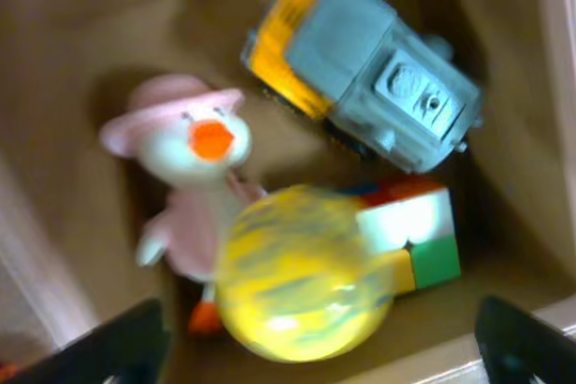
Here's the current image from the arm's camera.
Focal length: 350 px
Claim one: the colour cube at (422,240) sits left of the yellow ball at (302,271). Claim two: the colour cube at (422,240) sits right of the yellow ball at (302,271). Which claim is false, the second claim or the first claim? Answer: The first claim.
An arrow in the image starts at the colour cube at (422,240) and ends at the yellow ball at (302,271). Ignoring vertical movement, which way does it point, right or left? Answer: Left.
